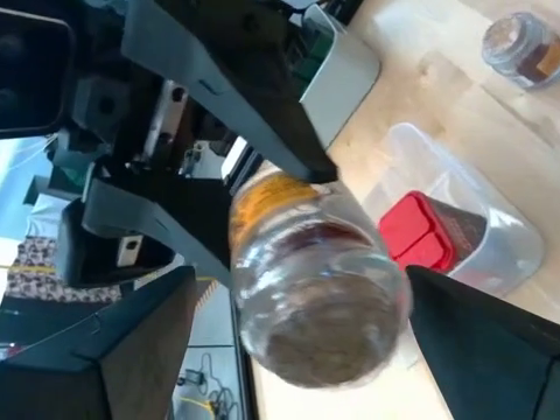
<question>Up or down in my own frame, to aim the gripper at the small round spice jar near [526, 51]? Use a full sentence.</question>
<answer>To aim directly at the small round spice jar near [526, 51], the end effector must shift, in its own frame, up.</answer>
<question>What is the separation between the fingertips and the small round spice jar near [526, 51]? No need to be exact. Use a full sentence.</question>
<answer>The distance separating the small round spice jar near [526, 51] from the fingertips is 273 mm.</answer>
